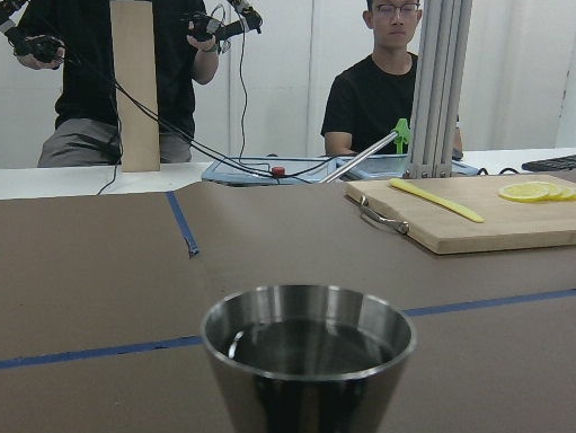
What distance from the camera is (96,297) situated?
16.24 inches

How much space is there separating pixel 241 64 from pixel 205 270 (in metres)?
2.262

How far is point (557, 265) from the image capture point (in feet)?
1.669

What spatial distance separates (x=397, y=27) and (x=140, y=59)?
3.098 ft

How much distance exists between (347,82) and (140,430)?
174.3 cm

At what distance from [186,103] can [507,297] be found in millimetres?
1411

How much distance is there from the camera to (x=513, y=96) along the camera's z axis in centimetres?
266.1

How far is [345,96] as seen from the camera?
6.162ft

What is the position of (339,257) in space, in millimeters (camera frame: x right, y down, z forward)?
(50, 40, 509)

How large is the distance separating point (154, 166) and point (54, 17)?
603mm

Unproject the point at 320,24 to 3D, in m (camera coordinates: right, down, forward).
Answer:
(0.161, -0.957, 2.643)

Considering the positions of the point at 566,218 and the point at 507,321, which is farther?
the point at 566,218

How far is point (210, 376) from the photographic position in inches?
12.44

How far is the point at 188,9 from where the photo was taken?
1586 millimetres

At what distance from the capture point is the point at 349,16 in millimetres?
2678

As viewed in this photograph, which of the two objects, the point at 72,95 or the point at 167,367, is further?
the point at 72,95

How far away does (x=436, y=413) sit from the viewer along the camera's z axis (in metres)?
0.293

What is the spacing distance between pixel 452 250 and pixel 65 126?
1283mm

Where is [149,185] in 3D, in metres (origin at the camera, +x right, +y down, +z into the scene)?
(-0.311, -0.070, 1.165)

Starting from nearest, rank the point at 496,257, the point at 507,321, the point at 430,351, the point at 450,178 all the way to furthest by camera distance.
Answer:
the point at 430,351 → the point at 507,321 → the point at 496,257 → the point at 450,178

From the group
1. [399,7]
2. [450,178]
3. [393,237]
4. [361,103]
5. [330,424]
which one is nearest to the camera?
[330,424]

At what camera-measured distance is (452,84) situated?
78.1 cm

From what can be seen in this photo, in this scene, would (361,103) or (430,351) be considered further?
(361,103)
